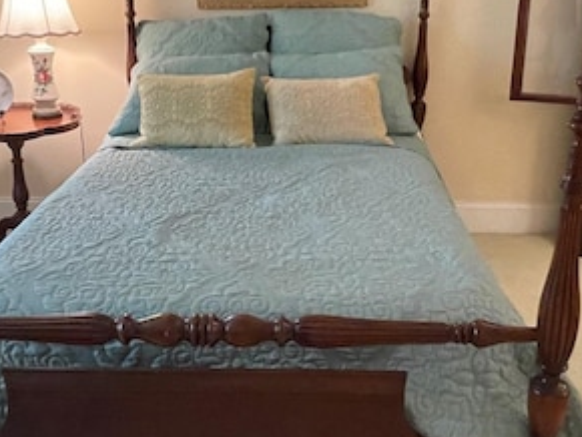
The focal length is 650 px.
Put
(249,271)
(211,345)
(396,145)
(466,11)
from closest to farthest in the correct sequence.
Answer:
(211,345), (249,271), (396,145), (466,11)

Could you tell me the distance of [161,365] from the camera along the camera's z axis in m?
1.41

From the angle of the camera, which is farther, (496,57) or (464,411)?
(496,57)

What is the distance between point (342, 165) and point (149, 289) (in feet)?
3.27

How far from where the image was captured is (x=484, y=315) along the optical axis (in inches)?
56.6

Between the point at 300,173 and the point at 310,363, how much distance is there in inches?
37.1

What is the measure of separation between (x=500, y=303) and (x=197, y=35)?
1908 mm

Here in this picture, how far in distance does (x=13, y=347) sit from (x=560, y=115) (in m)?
2.77

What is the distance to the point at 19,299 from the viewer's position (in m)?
1.48

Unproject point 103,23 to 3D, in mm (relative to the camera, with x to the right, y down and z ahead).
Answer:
(-930, -974, 3147)

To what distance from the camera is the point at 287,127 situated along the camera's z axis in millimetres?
2587

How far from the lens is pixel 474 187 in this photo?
133 inches

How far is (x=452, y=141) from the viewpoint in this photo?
3.30 m

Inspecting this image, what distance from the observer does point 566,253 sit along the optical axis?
1.25 metres

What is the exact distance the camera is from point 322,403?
52.8 inches

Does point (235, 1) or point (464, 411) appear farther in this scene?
point (235, 1)

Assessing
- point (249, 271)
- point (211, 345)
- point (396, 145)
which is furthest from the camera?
point (396, 145)

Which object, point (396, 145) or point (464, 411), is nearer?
point (464, 411)

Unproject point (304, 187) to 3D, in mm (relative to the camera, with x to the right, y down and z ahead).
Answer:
(43, -106, 2098)

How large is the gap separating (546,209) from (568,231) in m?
2.30

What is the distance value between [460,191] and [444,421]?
2171 mm

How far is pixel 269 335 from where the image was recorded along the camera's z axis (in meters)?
1.24

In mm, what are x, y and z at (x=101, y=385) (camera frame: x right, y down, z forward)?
(-371, 321, 1341)
